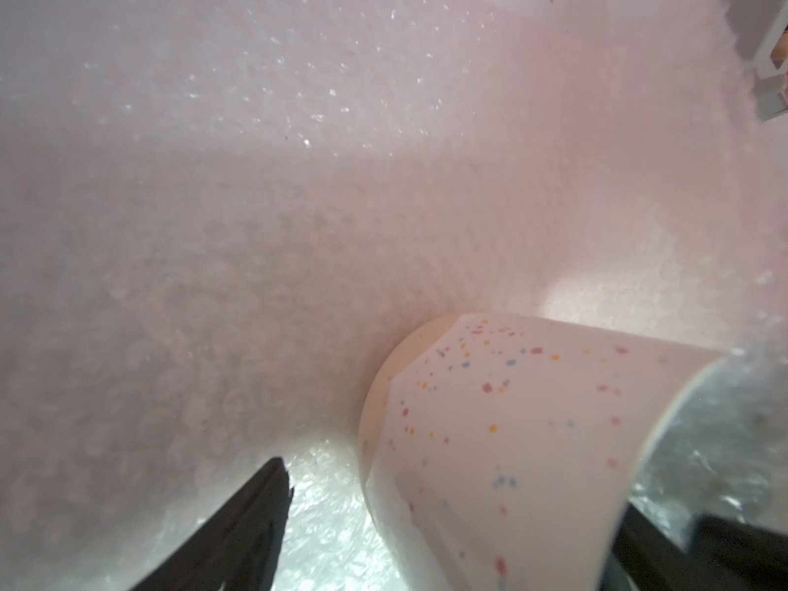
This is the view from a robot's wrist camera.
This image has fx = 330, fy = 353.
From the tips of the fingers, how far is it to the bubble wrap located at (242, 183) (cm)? About 9.8 cm
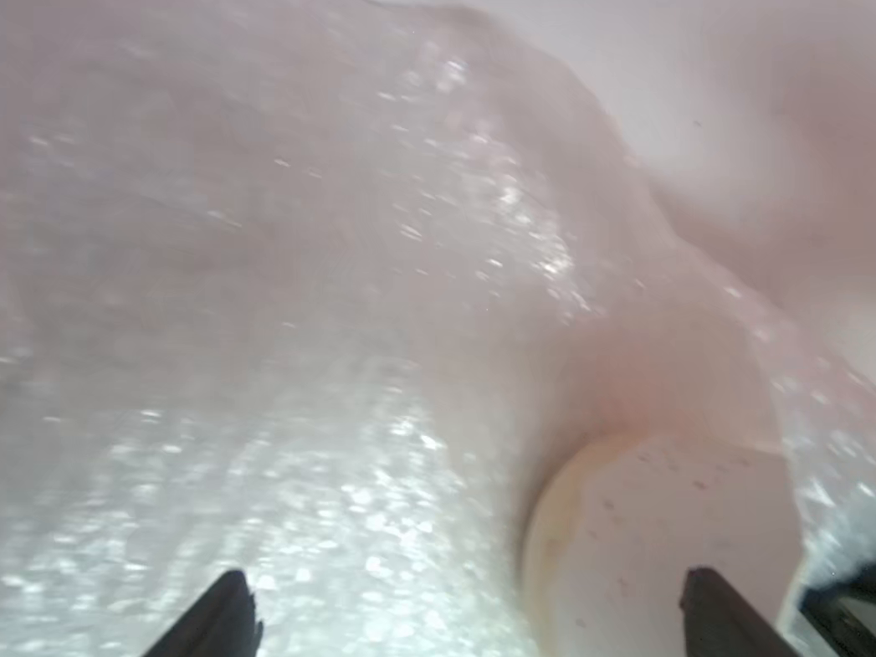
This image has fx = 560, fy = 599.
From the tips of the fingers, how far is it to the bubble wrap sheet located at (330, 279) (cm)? About 9.5 cm
